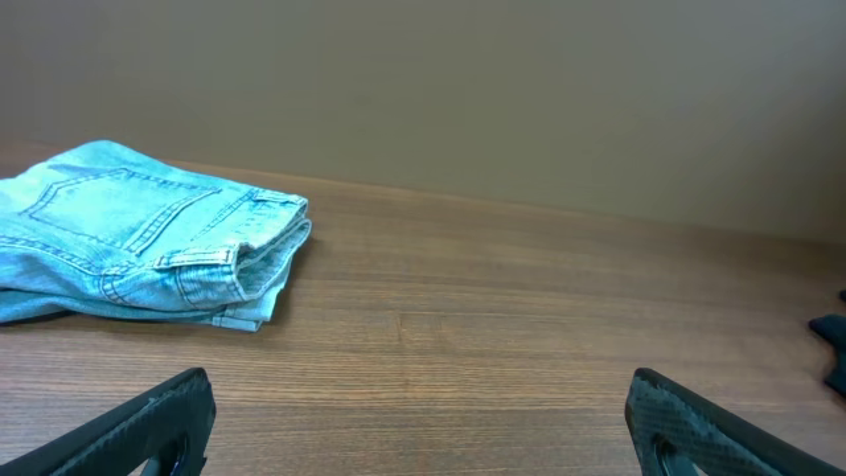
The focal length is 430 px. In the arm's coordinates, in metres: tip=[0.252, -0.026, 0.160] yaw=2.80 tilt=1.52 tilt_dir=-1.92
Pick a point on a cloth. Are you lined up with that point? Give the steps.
Cloth: at (142, 239)
Where the gripper would land if lowered vertically: below the image
Error right in the image: about -0.204 m
Error up in the image: about 0.231 m
Image right, in the arm's axes = (cos(yaw), sin(yaw)) = (cos(2.80), sin(2.80)) = (-0.942, 0.335)
Image up, in the arm's axes = (-sin(yaw), cos(yaw)) = (-0.335, -0.942)
Move = error right * image right + error up * image up = -0.204 * (-0.942, 0.335) + 0.231 * (-0.335, -0.942) = (0.115, -0.286) m
New position = tip + move = (0.252, -0.026) + (0.115, -0.286) = (0.367, -0.312) m
Distance to move = sqrt(0.115^2 + (-0.286)^2) = 0.308 m
Lined up (within 0.02 m)? 0.308 >= 0.02, so no
